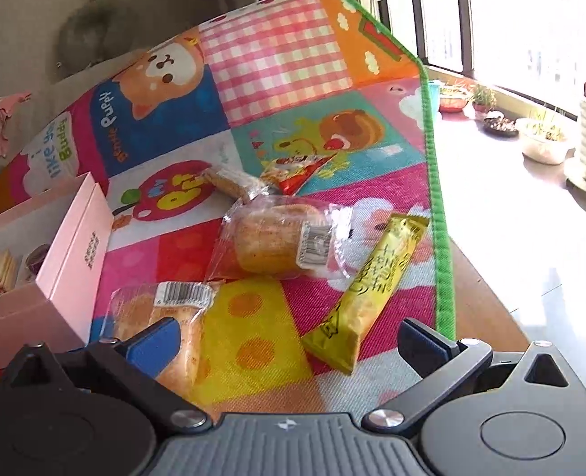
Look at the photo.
what's the real distance point column 364, row 135 to point column 16, row 268
Use a full sentence. distance from point column 364, row 135 to point column 16, row 268 is roughly 0.472m
what's the real distance point column 384, row 241 to point column 213, row 89
Use a full sentence. distance from point column 384, row 241 to point column 213, row 89 is roughly 0.354m
what's the real distance point column 172, row 93 to point column 106, row 113
Use a full sentence. distance from point column 172, row 93 to point column 106, row 113 is roughly 0.108m
Which one's nearer, point column 384, row 241 or point column 286, row 94? Use a full sentence. Between point column 384, row 241 and point column 286, row 94, the lens is nearest to point column 384, row 241.
